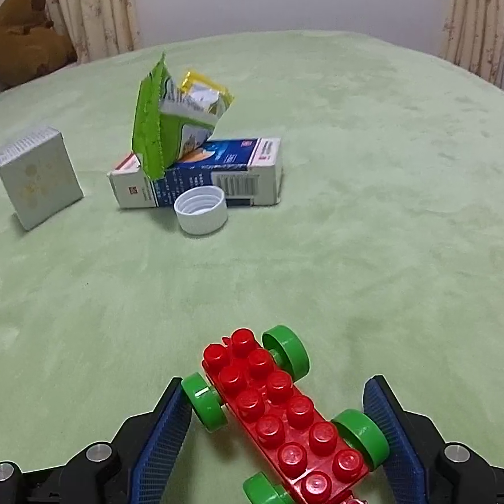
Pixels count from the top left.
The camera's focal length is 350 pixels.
Operator: Farther one, the blue-and-white carton at (x=220, y=174) or the green snack bag at (x=157, y=117)?
Robot: The blue-and-white carton
Operator: How much jaw opening does the white cap at (x=201, y=209) require?
Robot: ~0.031 metres
Operator: Estimate the true distance between the small pale box at (x=40, y=185) and the green snack bag at (x=157, y=117).
Robot: ~0.123 metres
